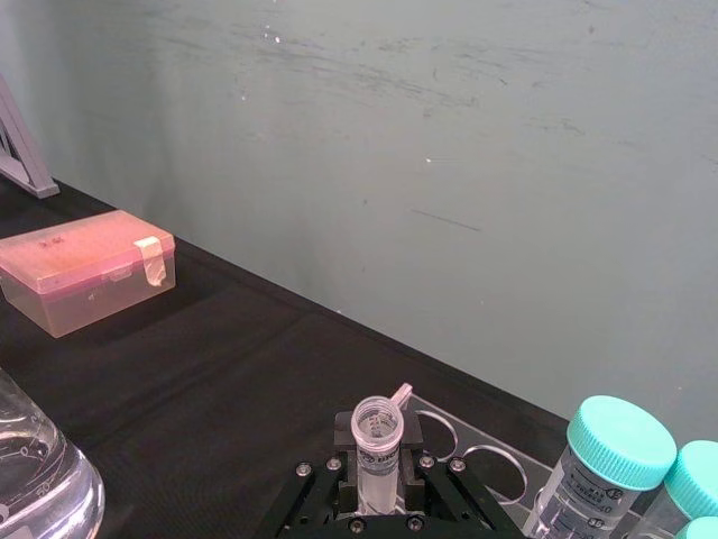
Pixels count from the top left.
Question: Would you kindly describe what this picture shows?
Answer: It shows a black-covered surface against a scuffed grey wall, with a pink-lidded box and a clear vessel on the left, a small open tube held in a black gripper at the bottom, and larger capped tubes in a rack on the right.

Question: what is distance between the surface at (x=619, y=190) and the surface at (x=191, y=455)
Answer: 57.2 centimeters

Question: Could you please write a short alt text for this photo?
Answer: A black gripper holds a small open plastic tube beside a rack of capped tubes on a dark surface.

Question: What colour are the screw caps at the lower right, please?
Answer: Turquoise

Question: Kindly provide the distance between the surface at (x=72, y=263) and the test tube seen at (x=378, y=431).
Answer: 30.5 centimeters

